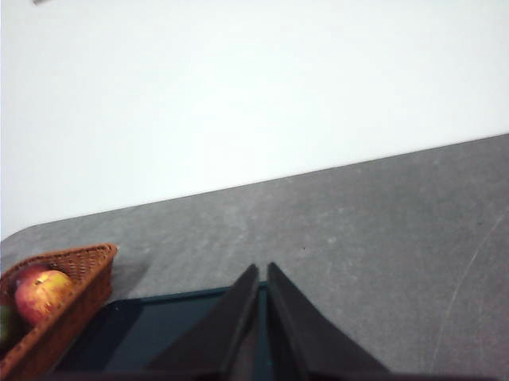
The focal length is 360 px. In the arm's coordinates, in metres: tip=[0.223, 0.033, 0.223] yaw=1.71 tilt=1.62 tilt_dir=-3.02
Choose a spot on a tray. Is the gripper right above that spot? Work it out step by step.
Tray: at (159, 329)
Spot straight below the gripper: below the image
Gap right in the image: about -0.186 m
Gap up in the image: about 0.250 m
Image right, in the arm's axes = (cos(yaw), sin(yaw)) = (cos(1.71), sin(1.71)) = (-0.139, 0.990)
Image up, in the arm's axes = (-sin(yaw), cos(yaw)) = (-0.990, -0.139)
Move = gap right * image right + gap up * image up = -0.186 * (-0.139, 0.990) + 0.250 * (-0.990, -0.139) = (-0.222, -0.219) m
Target = tip + move = (0.223, 0.033) + (-0.222, -0.219) = (0.001, -0.186) m
Length of the move = sqrt((-0.222)^2 + (-0.219)^2) = 0.312 m
Lined up (within 0.02 m)? 0.312 >= 0.02, so no
